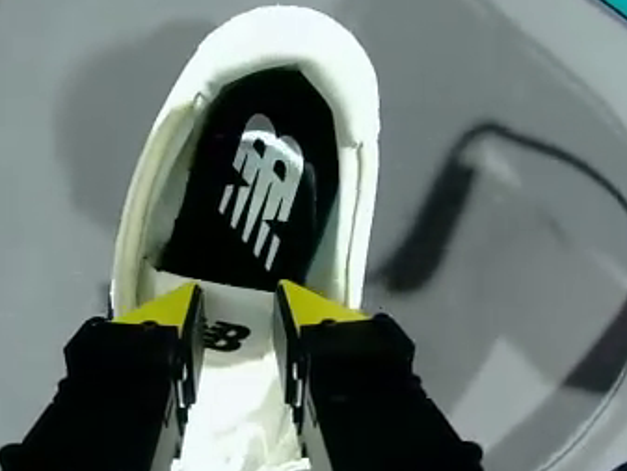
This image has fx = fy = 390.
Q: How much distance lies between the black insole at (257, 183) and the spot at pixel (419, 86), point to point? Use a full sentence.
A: Between the black insole at (257, 183) and the spot at pixel (419, 86), the distance is 12.0 centimetres.
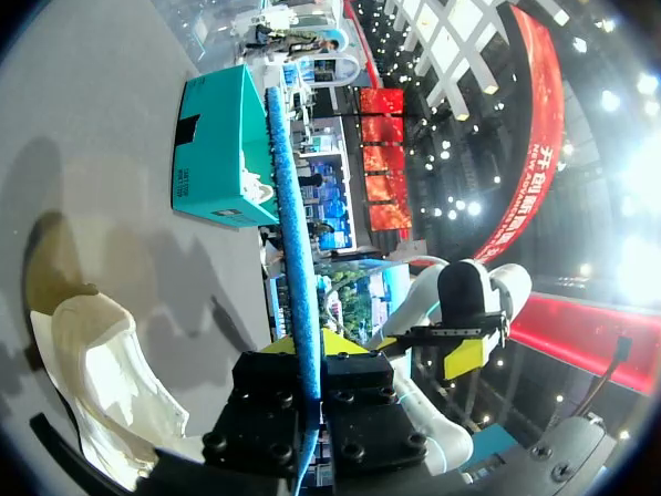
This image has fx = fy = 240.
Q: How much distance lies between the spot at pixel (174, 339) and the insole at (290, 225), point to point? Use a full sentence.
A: Between the spot at pixel (174, 339) and the insole at (290, 225), the distance is 37.7 centimetres.
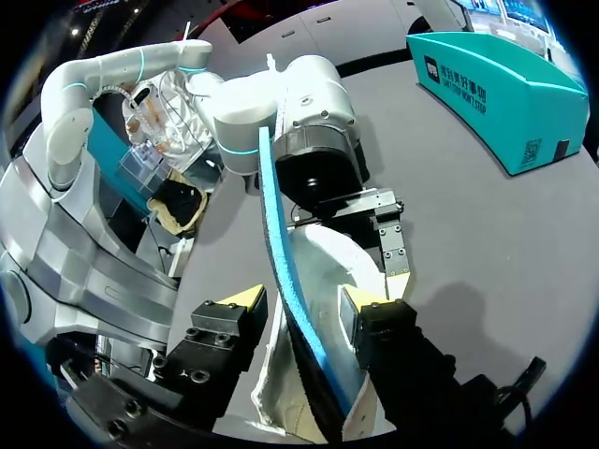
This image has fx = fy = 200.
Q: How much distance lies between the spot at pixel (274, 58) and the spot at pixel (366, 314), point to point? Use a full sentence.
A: Between the spot at pixel (274, 58) and the spot at pixel (366, 314), the distance is 257.1 centimetres.
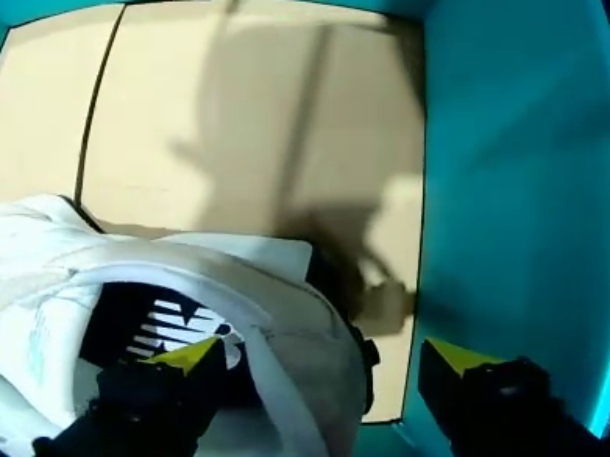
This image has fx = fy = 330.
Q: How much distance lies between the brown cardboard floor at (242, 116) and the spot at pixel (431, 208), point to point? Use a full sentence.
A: Between the brown cardboard floor at (242, 116) and the spot at pixel (431, 208), the distance is 11.9 centimetres.
